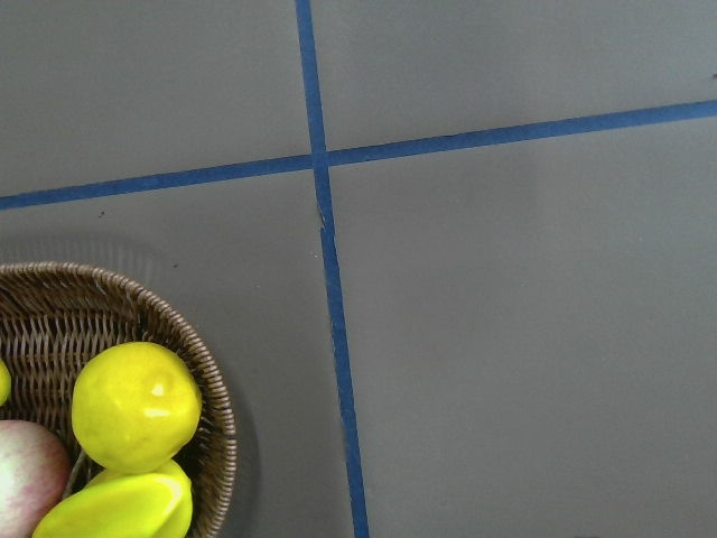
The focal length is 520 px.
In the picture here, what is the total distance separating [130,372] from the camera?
29.2 centimetres

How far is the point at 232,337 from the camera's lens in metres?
0.35

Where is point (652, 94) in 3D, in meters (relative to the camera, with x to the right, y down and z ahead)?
(0.184, -0.109, 0.325)

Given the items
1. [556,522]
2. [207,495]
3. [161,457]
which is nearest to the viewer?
[161,457]

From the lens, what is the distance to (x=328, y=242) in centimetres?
34.6

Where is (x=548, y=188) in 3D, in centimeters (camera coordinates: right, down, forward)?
(12.1, -5.0, 33.3)

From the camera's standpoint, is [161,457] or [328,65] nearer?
[161,457]

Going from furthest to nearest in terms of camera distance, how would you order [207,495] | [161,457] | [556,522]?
[556,522] → [207,495] → [161,457]

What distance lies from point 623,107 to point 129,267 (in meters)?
0.34

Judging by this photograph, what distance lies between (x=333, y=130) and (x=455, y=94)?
8.3 cm

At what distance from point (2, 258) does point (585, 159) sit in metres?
0.40

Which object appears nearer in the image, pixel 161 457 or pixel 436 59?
pixel 161 457

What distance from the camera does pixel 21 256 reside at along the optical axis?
1.190ft

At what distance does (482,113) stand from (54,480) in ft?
1.18

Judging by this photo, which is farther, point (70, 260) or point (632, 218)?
point (70, 260)

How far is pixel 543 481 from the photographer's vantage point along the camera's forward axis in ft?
1.11

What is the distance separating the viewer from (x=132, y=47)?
0.35 m

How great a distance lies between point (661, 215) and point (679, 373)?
0.333ft

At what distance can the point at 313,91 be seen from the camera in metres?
0.34

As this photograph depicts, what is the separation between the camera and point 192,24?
34.8 cm

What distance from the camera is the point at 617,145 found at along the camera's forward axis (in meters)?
0.33

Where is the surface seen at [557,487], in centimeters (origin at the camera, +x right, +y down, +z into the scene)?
(12.9, 14.4, 33.9)
